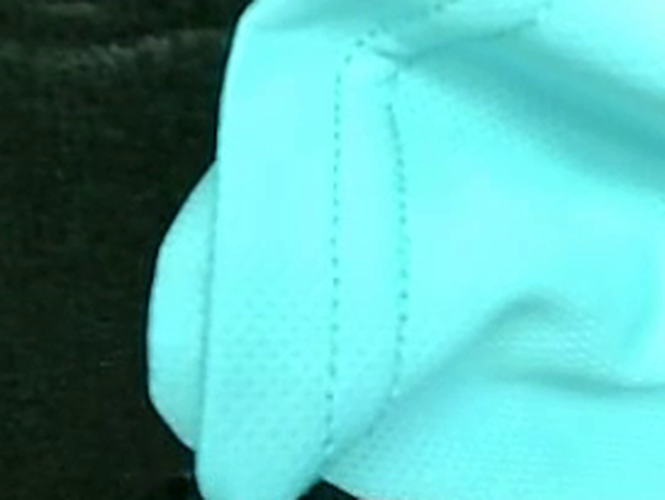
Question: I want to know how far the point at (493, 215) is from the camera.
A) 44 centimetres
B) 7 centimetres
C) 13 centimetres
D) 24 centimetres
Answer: C) 13 centimetres

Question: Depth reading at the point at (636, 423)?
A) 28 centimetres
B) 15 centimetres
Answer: B) 15 centimetres

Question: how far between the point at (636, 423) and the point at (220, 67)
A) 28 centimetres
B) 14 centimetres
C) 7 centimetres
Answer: C) 7 centimetres

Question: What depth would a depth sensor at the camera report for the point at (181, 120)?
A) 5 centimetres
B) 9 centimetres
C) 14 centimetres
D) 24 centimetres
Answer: C) 14 centimetres

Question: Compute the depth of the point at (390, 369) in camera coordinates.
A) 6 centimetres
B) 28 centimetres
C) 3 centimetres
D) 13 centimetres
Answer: D) 13 centimetres

